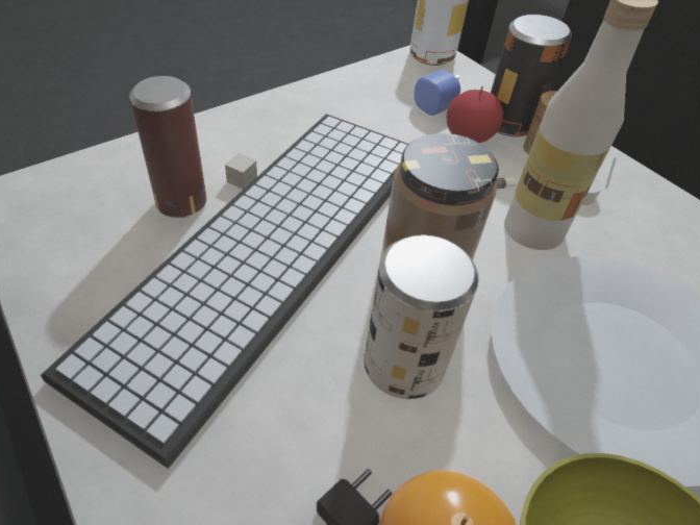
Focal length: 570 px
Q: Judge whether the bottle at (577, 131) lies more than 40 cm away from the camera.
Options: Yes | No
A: Yes
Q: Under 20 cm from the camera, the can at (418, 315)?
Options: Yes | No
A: No
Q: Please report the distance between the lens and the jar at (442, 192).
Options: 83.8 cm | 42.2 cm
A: 42.2 cm
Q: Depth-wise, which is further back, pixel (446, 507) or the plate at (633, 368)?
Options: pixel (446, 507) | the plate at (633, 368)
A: the plate at (633, 368)
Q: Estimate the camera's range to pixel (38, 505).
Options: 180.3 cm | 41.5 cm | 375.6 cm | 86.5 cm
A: 41.5 cm
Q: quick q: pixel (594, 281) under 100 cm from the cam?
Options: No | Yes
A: Yes
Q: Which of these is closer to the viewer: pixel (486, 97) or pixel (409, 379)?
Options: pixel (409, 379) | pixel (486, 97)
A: pixel (409, 379)
